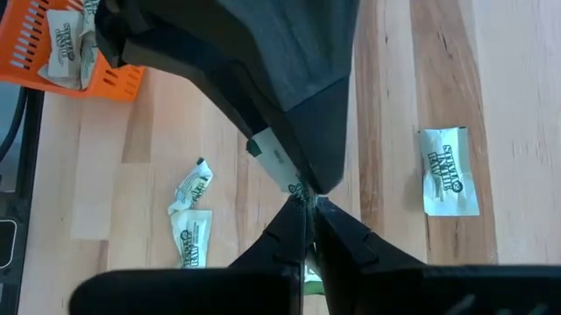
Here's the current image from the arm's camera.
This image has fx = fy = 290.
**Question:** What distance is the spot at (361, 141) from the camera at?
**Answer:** Its depth is about 0.216m.

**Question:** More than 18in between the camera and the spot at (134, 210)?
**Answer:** No.

